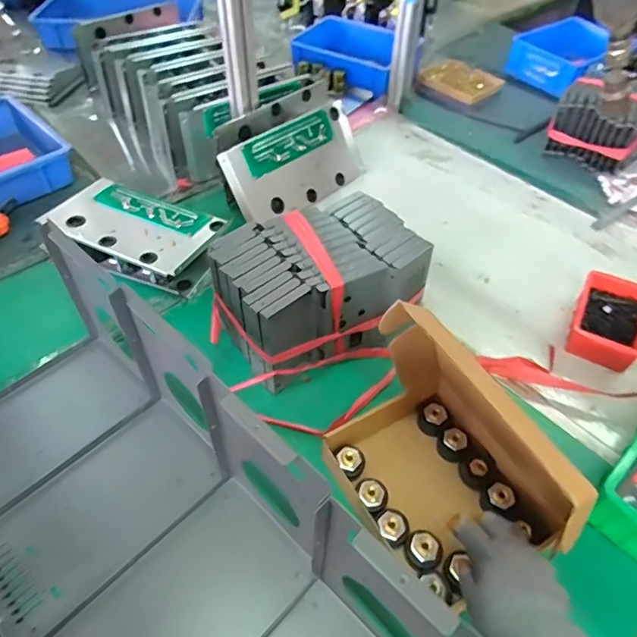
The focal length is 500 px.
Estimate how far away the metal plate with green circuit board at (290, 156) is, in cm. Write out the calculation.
Endpoints: (230, 194), (353, 139)
True span ≈ 25.0 cm
Apparent span = √((353 - 230)² + (194 - 139)²) = 135 px
Distance from the camera = focal length × true span / apparent span = 500 × 25.0 / 135 = 92.6 cm
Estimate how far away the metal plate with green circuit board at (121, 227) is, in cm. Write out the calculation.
Endpoints: (38, 220), (225, 223)
True span ≈ 30.7 cm
Apparent span = √((225 - 38)² + (223 - 220)²) = 187 px
Distance from the camera = focal length × true span / apparent span = 500 × 30.7 / 187 = 82.1 cm
